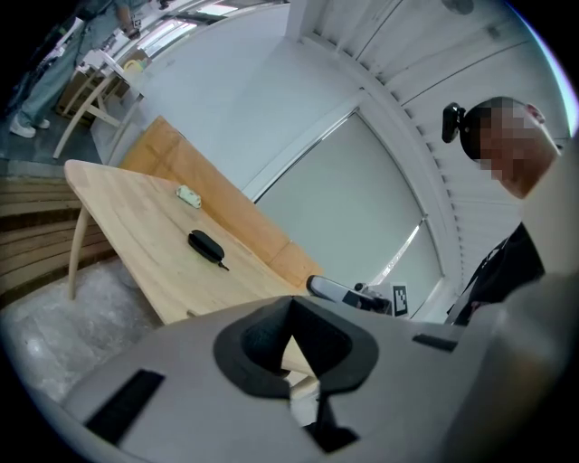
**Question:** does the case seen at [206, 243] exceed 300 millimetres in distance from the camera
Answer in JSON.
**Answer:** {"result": true}

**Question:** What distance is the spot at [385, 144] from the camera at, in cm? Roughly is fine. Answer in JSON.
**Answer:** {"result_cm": 127}

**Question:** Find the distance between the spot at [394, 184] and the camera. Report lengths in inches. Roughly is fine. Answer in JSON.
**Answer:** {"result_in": 53}

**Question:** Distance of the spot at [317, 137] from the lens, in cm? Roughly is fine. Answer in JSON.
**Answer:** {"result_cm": 97}

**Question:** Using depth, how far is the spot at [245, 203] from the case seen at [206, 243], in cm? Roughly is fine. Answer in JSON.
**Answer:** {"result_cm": 51}

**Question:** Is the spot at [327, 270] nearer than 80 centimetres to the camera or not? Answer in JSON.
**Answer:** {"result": false}

